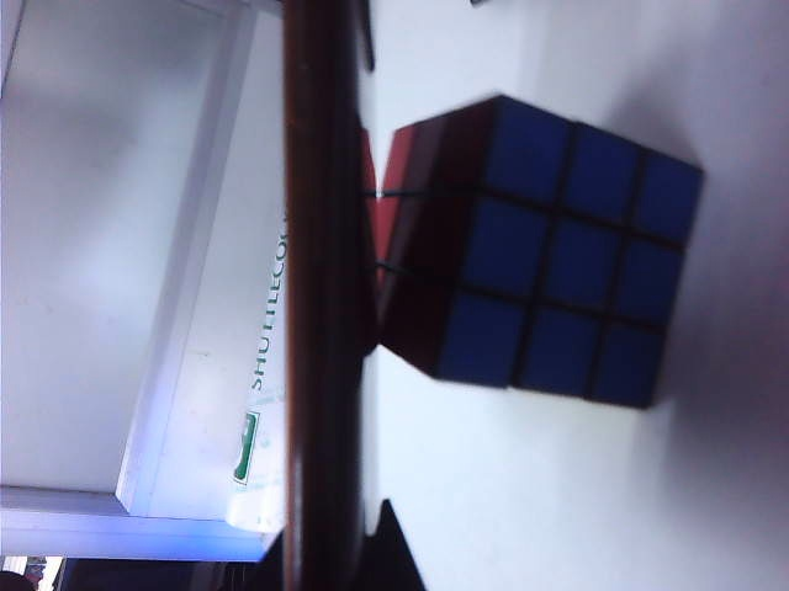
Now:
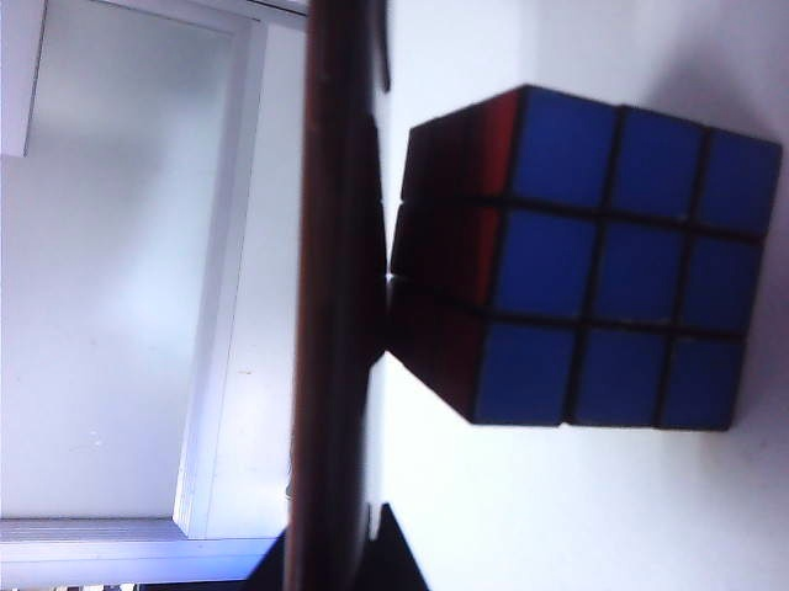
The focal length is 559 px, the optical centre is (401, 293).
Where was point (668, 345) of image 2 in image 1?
[601, 328]
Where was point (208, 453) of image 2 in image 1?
[158, 431]
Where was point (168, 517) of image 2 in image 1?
[110, 492]
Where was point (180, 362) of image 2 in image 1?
[137, 338]
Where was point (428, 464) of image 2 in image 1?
[381, 444]
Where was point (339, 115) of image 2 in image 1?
moved
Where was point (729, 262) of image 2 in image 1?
[656, 264]
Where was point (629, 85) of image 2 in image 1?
[591, 108]
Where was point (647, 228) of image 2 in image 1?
[592, 227]
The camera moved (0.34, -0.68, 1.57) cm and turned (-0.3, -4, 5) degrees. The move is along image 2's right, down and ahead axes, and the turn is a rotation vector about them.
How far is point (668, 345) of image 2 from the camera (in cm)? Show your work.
In image 1: (601, 328)
Lens distortion: small
Without the rotation = (601, 328) rotated by (0.3, 4, -5) degrees = (648, 306)
Shift in y = 306 - 345 = -39 px
Pixels from centre = 306 - 293 = 13 px
Depth = (focal length · move down - pixels from centre · move ahead) / shift = (559 · (-0.68) - 13 · 1.57) / (-39) = (-380.12 - 20.41) / (-39) = -400.53 / (-39) = 10.3 cm
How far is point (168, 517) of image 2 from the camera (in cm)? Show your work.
In image 1: (110, 492)
Lens distortion: small
Without the rotation = (110, 492) rotated by (0.3, 4, -5) degrees = (176, 505)
Shift in y = 505 - 517 = -12 px
Pixels from centre = 505 - 293 = 212 px
Depth = (focal length · move down - pixels from centre · move ahead) / shift = (559 · (-0.68) - 212 · 1.57) / (-12) = (-380.12 - 332.84) / (-12) = -712.96 / (-12) = 59.4 cm
